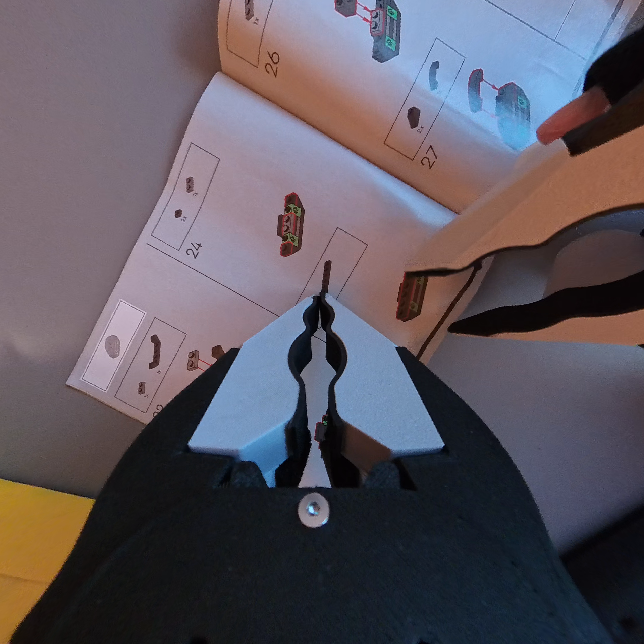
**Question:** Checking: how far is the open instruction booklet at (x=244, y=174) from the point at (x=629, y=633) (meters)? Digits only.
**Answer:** 0.333

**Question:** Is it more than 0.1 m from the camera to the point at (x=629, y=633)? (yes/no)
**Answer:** yes

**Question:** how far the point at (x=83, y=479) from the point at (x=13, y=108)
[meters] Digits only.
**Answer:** 0.213

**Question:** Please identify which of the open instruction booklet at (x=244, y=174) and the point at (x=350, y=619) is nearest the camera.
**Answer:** point at (x=350, y=619)

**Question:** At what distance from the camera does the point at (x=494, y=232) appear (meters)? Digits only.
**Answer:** 0.091

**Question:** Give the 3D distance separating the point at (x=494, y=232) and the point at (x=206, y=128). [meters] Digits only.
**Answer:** 0.151

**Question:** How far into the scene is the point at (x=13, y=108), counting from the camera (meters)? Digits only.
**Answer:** 0.145

